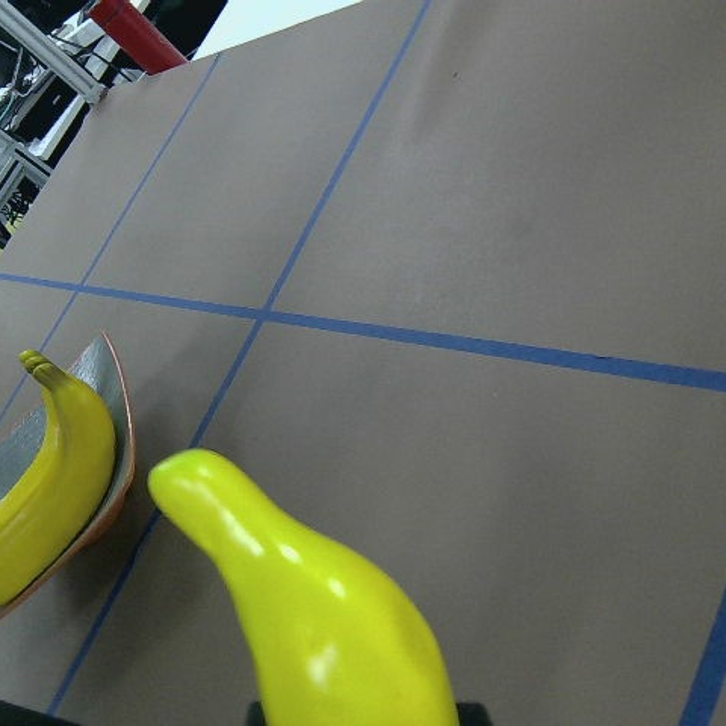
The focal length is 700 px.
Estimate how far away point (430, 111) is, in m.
0.594
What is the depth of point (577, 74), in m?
0.498
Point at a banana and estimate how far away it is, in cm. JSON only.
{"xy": [71, 483], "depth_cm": 54.4}
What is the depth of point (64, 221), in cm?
108.1
